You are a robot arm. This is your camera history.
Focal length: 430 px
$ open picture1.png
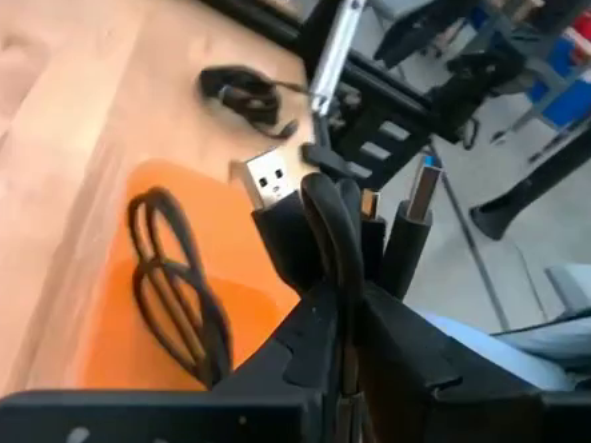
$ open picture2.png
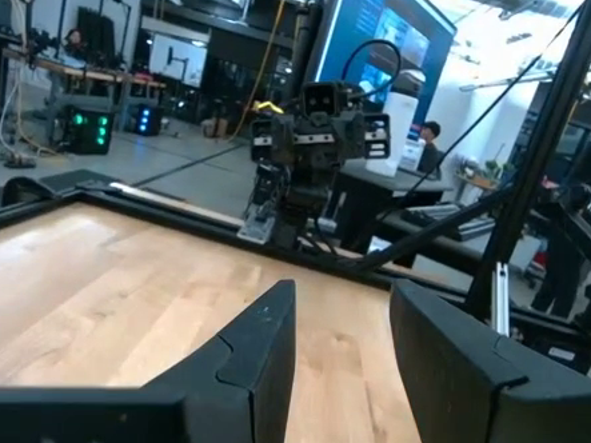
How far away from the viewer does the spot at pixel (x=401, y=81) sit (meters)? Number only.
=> 1.07
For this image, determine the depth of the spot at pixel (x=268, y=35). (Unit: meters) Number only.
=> 5.18
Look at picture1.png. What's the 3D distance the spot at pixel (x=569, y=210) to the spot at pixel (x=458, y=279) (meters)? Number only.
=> 1.94
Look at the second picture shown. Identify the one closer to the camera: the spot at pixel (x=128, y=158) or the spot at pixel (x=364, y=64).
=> spot at pixel (x=364, y=64)
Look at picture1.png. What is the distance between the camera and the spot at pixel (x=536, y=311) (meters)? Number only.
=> 2.27
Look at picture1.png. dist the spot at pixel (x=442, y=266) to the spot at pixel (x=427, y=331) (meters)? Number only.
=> 2.10
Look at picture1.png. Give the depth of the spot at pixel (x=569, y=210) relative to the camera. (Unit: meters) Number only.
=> 3.36
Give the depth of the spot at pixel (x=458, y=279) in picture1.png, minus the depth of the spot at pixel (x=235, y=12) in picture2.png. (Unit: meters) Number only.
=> -3.13
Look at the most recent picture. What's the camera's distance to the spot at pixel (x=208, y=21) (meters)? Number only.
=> 5.16
